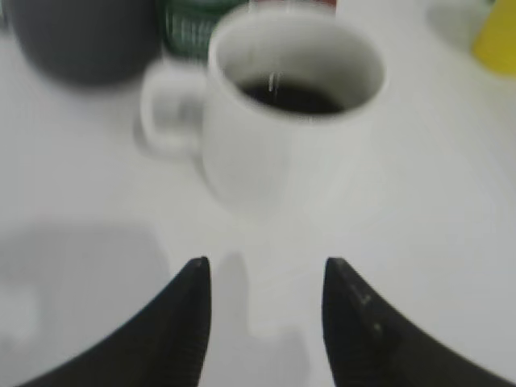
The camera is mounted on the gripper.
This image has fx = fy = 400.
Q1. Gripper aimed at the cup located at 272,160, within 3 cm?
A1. yep

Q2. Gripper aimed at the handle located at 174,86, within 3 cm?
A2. nope

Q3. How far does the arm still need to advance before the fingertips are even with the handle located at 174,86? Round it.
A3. 9 cm forward.

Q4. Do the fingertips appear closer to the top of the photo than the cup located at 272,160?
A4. Nope.

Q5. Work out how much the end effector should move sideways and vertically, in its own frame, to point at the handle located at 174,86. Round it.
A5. It's 4 cm left and 5 cm up.

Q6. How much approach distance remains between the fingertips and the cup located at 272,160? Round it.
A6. Estimated 7 cm.

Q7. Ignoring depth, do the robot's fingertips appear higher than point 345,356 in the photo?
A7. Yep.

